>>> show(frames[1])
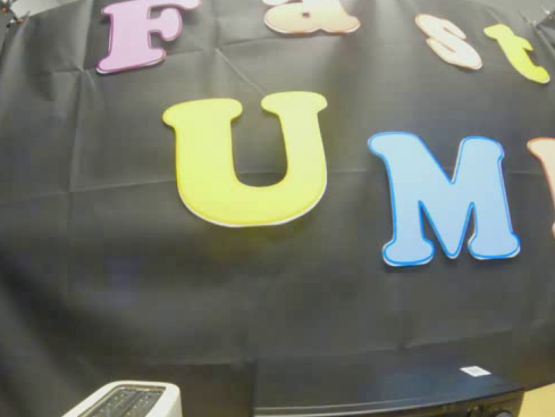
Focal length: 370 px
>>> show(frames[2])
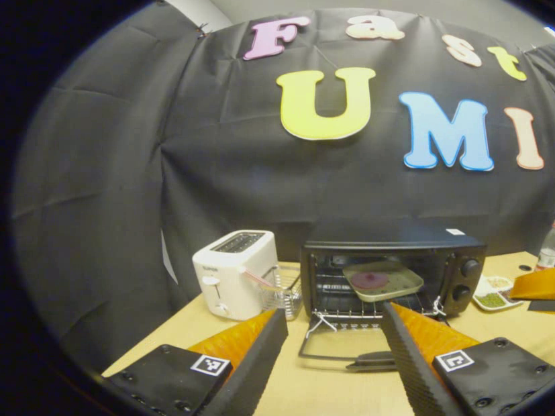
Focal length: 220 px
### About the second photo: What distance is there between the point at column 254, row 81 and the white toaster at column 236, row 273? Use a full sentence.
A straight line from the point at column 254, row 81 to the white toaster at column 236, row 273 would be 75.9 cm long.

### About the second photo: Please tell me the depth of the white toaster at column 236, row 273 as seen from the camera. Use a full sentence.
The white toaster at column 236, row 273 is at a depth of 40.5 cm.

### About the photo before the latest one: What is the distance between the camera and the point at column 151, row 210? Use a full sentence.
The depth of the point at column 151, row 210 is 70.1 cm.

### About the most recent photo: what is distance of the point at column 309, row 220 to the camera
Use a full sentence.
The point at column 309, row 220 lies at roughly 70.3 cm from the camera.

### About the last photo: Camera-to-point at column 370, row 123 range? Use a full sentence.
Relative to the camera, the point at column 370, row 123 sits at a depth of 59.6 cm.

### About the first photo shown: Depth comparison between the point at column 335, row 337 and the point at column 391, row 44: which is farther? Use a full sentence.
As for the point at column 335, row 337 and the point at column 391, row 44, the farther away is the point at column 391, row 44.

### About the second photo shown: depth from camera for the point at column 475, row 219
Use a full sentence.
The depth of the point at column 475, row 219 is 50.8 cm.

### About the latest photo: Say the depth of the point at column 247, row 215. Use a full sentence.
The distance from the camera to the point at column 247, row 215 is 76.7 cm.

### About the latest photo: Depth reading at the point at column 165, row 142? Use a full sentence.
Seen from the camera, the point at column 165, row 142 lies at a depth of 82.1 cm.

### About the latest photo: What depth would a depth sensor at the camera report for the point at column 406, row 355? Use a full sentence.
Looking through the camera, the point at column 406, row 355 is about 6.3 cm away.

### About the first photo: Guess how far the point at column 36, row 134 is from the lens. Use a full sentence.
The camera sees the point at column 36, row 134 at a depth of 73.5 cm.

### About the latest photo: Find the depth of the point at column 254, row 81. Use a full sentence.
The camera sees the point at column 254, row 81 at a depth of 70.3 cm.

